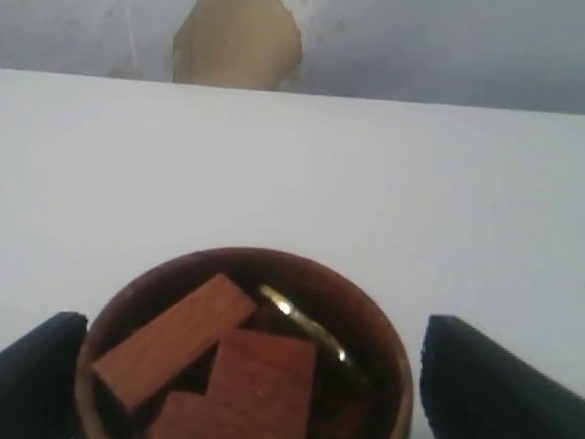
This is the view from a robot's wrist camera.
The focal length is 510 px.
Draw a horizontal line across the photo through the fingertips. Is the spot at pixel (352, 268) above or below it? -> Above.
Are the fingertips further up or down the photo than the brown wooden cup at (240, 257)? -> Down.
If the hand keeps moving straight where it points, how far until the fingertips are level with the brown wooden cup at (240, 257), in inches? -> ~0.4 in.
